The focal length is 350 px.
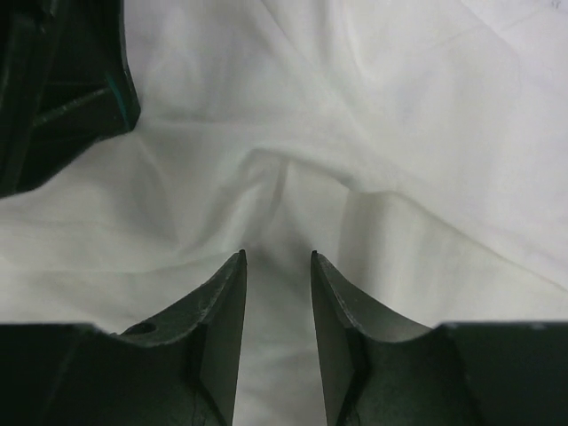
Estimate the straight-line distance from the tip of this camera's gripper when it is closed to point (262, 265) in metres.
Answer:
0.010

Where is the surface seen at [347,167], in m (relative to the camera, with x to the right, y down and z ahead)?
(0.030, -0.022, 0.161)

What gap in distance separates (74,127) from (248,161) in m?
0.070

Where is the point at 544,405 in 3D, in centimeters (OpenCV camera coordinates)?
(2.2, 1.6, 2.9)

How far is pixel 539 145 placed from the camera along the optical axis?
16.4 centimetres

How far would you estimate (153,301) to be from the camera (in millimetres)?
154

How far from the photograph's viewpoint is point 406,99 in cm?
16.5

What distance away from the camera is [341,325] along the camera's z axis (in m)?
0.076

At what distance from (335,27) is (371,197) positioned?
85 millimetres

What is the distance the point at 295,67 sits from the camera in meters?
0.165

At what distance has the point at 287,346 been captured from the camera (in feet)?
0.501

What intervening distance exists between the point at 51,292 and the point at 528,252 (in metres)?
0.217

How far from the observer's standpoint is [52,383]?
31 mm

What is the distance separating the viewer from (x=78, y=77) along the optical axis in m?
0.106

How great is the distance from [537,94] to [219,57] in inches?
6.10

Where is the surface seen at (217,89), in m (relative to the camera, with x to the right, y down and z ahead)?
(-0.030, -0.059, 0.164)

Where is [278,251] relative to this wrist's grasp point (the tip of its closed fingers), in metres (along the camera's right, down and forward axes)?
(0.000, -0.004, 0.008)

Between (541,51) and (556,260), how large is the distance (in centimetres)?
10.2

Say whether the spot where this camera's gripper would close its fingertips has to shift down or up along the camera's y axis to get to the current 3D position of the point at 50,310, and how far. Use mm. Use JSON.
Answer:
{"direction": "down", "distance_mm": 22}

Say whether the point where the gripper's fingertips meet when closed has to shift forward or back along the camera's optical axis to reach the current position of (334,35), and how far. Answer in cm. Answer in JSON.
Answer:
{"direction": "forward", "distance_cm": 1.8}

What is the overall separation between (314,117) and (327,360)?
109 mm

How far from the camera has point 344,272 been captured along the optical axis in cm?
15.7
